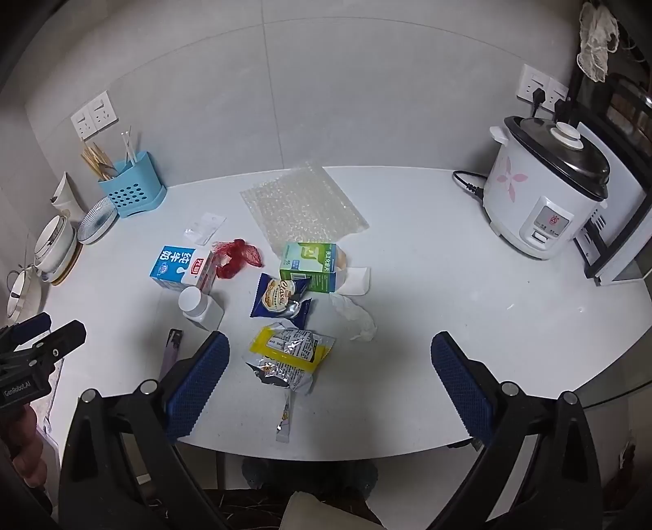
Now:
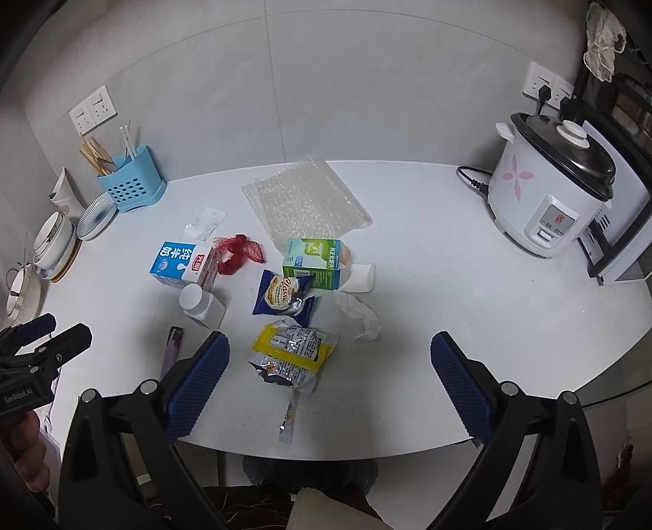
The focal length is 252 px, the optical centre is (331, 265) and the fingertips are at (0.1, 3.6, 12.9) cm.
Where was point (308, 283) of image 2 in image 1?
[305, 286]
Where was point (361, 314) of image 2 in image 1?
[357, 316]
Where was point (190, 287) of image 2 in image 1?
[189, 290]
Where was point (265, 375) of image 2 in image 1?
[263, 376]
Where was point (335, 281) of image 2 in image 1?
[331, 284]
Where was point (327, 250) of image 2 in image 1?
[323, 253]
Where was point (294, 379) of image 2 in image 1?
[290, 380]
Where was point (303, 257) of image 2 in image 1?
[300, 261]
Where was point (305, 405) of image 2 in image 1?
[301, 406]
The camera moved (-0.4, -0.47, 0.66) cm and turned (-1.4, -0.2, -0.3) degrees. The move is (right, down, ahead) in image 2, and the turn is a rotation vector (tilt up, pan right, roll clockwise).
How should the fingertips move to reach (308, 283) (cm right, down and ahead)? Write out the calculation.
Match in image 1: (305, 286)
Lens distortion: small
Without the rotation = (305, 286) rotated by (1.4, 0.2, 0.3) degrees = (306, 280)
Disparity in y = 280 - 283 = -3 px, too small to triangulate
Depth by eye ~ 32.2 cm
Right of the camera = (x - centre x) * depth / focal length = (308 - 331) * 32.2 / 252 = -2.9 cm
Down from the camera = (y - centre y) * depth / focal length = (283 - 265) * 32.2 / 252 = 2.3 cm
Offset = (right, down, depth) - fingertips = (-2.9, 2.3, 32.2) - (0.1, 3.6, 12.9) = (-3.0, -1.3, 19.3) cm
Between the fingers? no
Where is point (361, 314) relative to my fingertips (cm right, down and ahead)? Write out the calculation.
Match in image 1: (357, 316)
Lens distortion: small
Without the rotation = (357, 316) rotated by (1.4, 0.2, 0.3) degrees = (358, 310)
Disparity in y = 310 - 314 = -4 px, too small to triangulate
Depth by eye ~ 33.4 cm
Right of the camera = (x - centre x) * depth / focal length = (361 - 331) * 33.4 / 252 = 4.0 cm
Down from the camera = (y - centre y) * depth / focal length = (314 - 265) * 33.4 / 252 = 6.5 cm
Offset = (right, down, depth) - fingertips = (4.0, 6.5, 33.4) - (0.1, 3.6, 12.9) = (3.9, 2.9, 20.5) cm
Between the fingers? no
